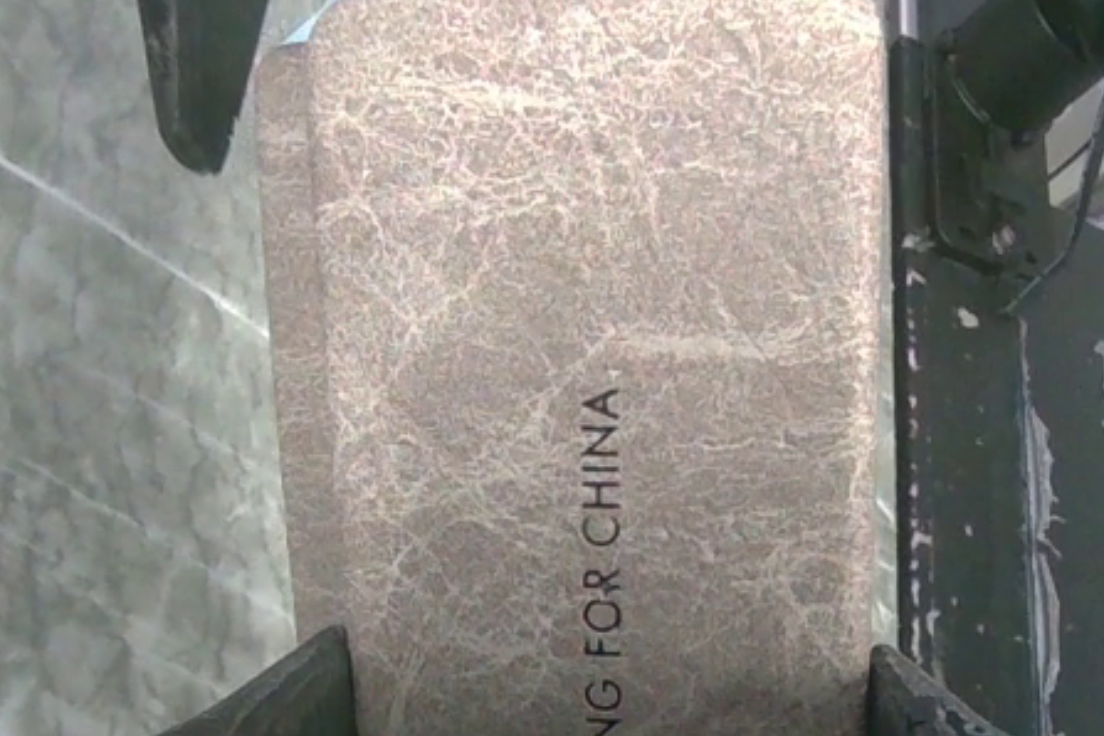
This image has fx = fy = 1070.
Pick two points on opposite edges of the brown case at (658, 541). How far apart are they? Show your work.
Physical span ≈ 7.1 cm
Endpoints: (292, 548), (875, 537)
Span in the image = √((875 − 292)² + (548 − 537)²) = 583 px
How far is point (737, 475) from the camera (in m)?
0.122
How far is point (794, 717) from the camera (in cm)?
12.7
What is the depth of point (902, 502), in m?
0.435
